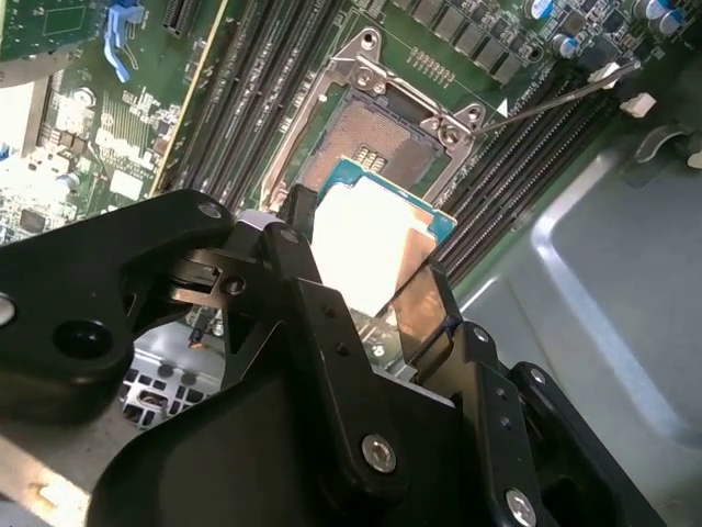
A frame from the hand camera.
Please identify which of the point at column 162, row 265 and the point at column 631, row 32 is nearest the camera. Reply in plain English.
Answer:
Between the point at column 162, row 265 and the point at column 631, row 32, the one more in the foreground is the point at column 162, row 265.
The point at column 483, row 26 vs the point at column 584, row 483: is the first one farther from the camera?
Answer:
yes
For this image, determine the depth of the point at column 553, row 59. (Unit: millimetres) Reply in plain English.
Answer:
The depth at the point at column 553, row 59 is 180 mm.
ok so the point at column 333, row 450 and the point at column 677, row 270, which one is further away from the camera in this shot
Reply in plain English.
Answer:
From the camera's viewpoint, the farther of the point at column 333, row 450 and the point at column 677, row 270 is the point at column 677, row 270.
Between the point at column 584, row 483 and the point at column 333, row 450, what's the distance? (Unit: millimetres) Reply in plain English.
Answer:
The point at column 584, row 483 and the point at column 333, row 450 sit about 62 mm from each other.
